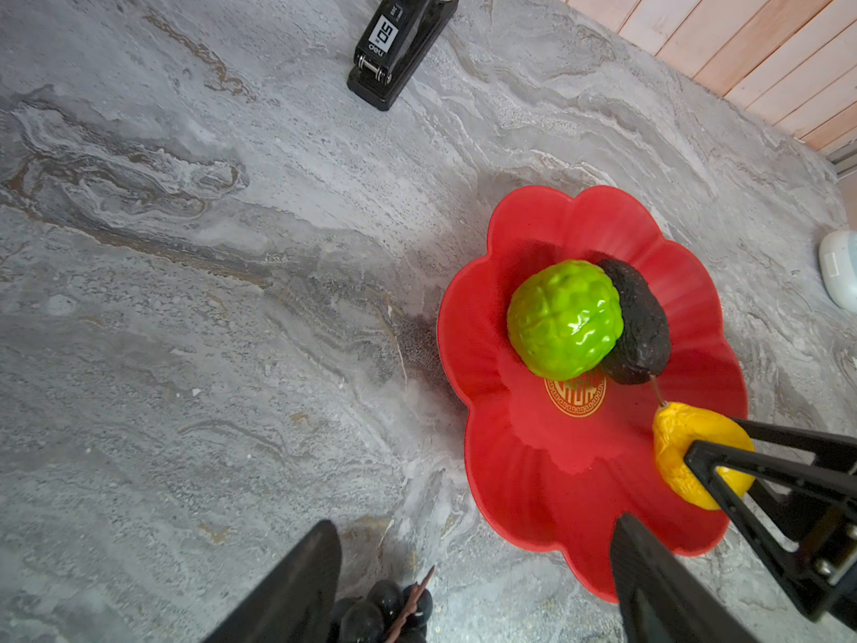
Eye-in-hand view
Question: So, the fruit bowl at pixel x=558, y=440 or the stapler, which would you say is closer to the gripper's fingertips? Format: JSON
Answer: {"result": "fruit bowl"}

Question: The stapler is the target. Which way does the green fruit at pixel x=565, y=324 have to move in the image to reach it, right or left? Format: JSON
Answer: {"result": "left"}

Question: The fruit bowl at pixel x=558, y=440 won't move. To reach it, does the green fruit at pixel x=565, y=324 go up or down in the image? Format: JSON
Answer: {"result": "down"}

